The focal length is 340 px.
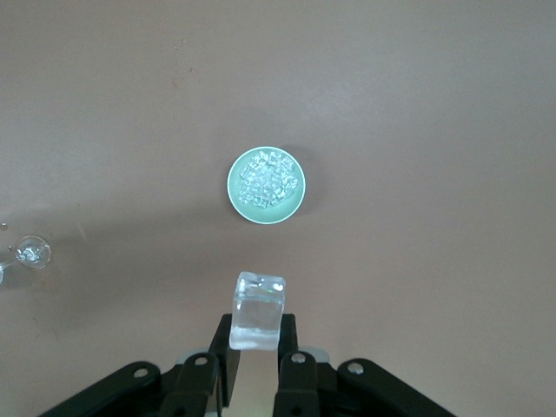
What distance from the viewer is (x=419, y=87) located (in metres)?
0.591

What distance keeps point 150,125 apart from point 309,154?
29.5 centimetres

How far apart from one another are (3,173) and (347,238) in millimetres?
667

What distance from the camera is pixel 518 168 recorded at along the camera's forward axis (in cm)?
61.7

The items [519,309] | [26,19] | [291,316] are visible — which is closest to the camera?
[291,316]

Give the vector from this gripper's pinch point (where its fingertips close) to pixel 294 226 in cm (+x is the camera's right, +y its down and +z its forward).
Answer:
(3.9, -2.8, 48.0)

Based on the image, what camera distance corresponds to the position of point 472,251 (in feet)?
2.130

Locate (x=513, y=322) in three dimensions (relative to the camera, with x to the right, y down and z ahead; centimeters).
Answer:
(47.6, 23.0, 67.8)

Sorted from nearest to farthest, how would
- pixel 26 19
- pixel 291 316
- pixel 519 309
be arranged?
pixel 291 316, pixel 26 19, pixel 519 309

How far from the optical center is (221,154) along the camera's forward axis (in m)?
0.619

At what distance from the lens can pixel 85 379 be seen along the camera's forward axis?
0.717 m

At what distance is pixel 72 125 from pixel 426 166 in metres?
0.656

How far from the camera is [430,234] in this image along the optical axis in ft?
2.112

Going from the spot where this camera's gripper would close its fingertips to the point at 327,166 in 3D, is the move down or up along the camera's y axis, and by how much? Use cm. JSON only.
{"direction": "up", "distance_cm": 14.0}

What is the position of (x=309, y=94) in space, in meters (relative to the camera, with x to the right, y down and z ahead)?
(0.053, -0.206, 0.597)

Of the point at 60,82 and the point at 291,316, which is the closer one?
the point at 291,316

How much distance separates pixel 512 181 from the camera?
2.039 feet

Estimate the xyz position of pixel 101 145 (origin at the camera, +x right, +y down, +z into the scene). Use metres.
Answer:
(-0.331, -0.119, 0.619)

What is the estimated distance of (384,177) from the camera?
2.046 feet

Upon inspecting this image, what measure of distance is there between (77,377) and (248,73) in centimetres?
72.2

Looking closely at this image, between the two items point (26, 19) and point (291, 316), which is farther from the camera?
point (26, 19)

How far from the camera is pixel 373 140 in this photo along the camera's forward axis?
2.003 feet

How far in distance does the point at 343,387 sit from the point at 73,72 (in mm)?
693

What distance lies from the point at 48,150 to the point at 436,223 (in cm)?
74.5

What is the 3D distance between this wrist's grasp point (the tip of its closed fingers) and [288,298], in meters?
0.524

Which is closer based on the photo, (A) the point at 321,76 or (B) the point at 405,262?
(A) the point at 321,76

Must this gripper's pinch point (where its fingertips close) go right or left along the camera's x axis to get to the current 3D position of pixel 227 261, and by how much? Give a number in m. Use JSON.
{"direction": "left", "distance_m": 0.093}
